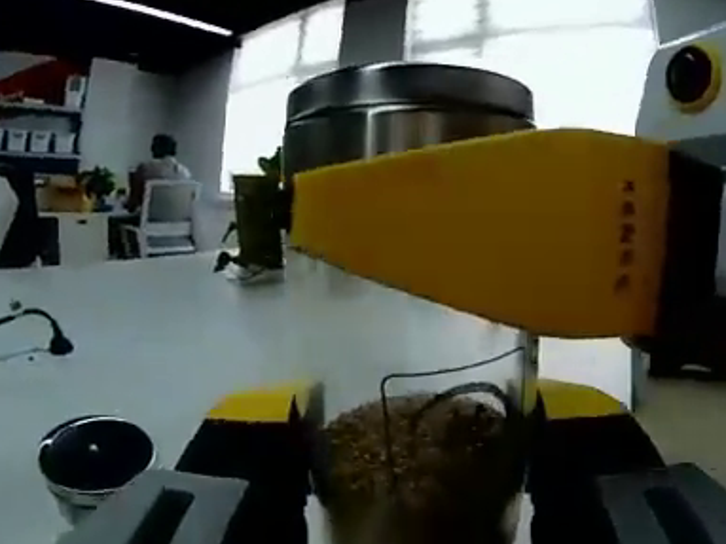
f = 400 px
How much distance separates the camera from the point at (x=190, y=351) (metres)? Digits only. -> 0.505
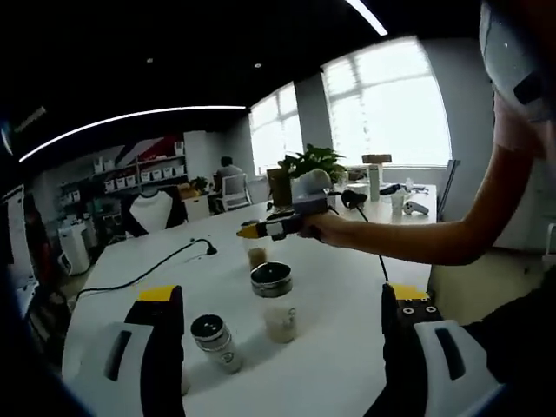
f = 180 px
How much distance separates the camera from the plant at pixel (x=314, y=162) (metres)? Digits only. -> 0.963
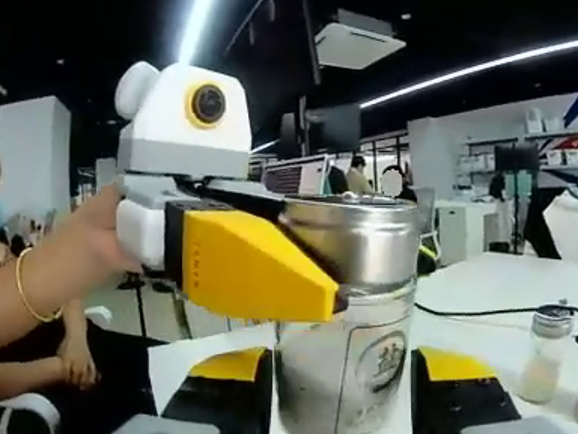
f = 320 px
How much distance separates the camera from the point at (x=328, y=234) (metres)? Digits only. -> 0.079
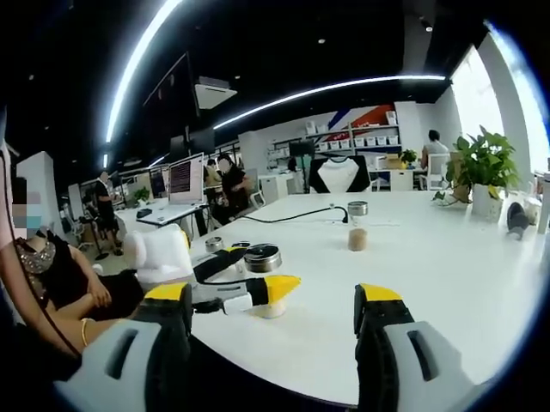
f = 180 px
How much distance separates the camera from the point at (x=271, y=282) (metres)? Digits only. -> 0.199
